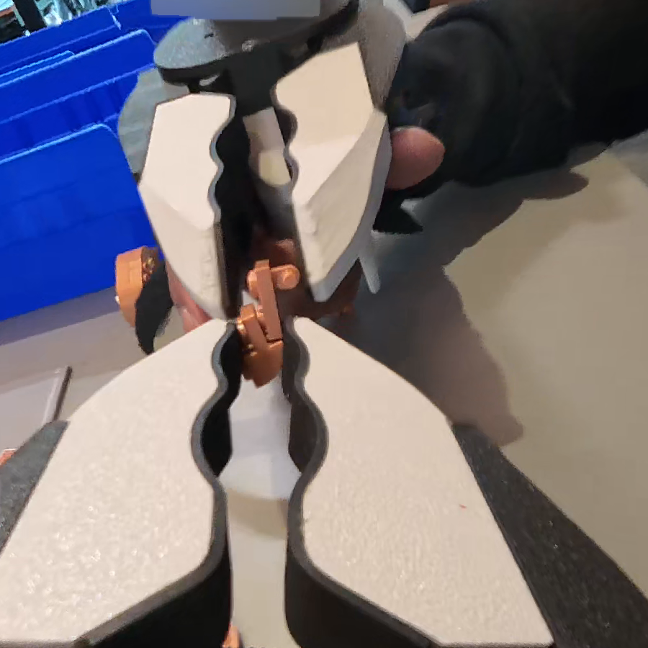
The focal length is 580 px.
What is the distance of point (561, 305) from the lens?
0.889 ft

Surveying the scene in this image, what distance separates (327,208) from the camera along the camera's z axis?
0.463ft

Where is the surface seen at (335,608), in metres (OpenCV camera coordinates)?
(0.001, 0.033, 0.066)

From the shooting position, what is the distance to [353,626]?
65mm

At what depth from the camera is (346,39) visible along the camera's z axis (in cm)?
19.0

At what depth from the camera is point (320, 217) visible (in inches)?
5.49

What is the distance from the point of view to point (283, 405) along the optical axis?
26.3 cm

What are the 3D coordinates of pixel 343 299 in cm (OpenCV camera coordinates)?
(0.6, -0.9, 24.5)

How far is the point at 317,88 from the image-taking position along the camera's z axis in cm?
17.5

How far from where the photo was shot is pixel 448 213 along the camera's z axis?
350mm

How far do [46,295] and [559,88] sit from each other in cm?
33.1

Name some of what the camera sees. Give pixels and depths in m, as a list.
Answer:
- grey bench (618, 357): 0.241 m
